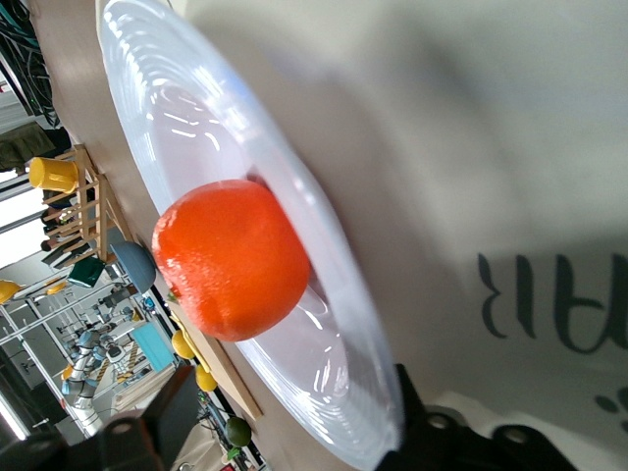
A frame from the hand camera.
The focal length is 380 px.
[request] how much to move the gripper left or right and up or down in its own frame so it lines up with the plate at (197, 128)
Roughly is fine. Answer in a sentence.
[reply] Move the gripper 5 centimeters left and 11 centimeters up.
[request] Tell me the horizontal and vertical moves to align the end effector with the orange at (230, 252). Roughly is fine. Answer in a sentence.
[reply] Slide 2 centimeters left and 6 centimeters up.
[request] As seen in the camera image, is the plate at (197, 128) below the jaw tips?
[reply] No.
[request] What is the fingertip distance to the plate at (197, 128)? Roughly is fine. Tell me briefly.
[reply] 13 centimeters.
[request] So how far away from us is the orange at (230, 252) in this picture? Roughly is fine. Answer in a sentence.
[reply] I'd estimate 15 centimeters.
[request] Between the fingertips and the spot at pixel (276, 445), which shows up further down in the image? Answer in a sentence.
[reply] The spot at pixel (276, 445) is further down in the image.
